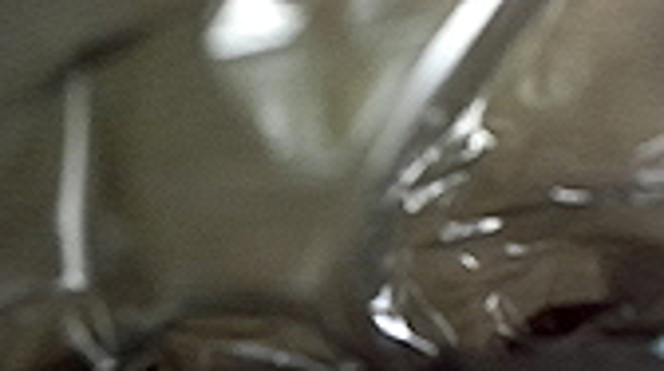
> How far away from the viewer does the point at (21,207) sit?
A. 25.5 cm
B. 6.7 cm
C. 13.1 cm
C
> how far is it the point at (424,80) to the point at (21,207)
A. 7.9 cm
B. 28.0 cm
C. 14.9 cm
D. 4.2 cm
C
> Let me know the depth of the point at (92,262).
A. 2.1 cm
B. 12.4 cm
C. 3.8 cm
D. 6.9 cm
B
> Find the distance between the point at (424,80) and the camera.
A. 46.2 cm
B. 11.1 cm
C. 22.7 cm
B
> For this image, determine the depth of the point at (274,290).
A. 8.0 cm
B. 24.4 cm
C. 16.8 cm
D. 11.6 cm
D
